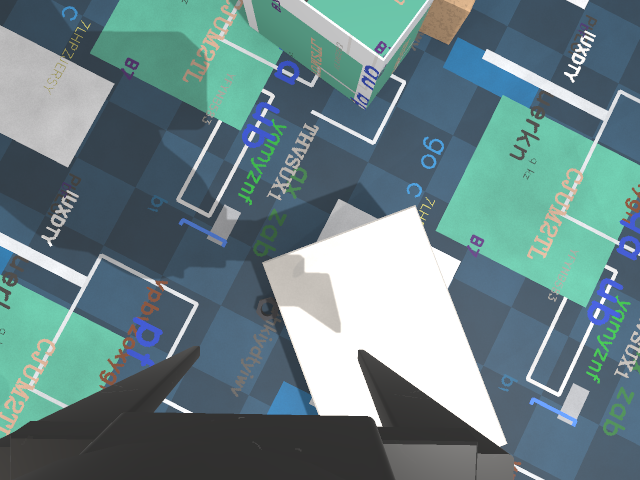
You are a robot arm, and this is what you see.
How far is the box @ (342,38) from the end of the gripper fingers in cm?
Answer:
15.6
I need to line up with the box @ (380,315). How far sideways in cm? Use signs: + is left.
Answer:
-4.7
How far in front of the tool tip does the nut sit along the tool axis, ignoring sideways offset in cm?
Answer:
7.8
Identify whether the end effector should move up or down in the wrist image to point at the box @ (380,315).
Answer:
up
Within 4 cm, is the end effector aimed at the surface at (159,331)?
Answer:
No
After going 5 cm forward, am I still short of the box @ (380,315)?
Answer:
No
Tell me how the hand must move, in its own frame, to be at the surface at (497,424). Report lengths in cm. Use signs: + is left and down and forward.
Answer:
(-10.2, +4.2, +1.8)
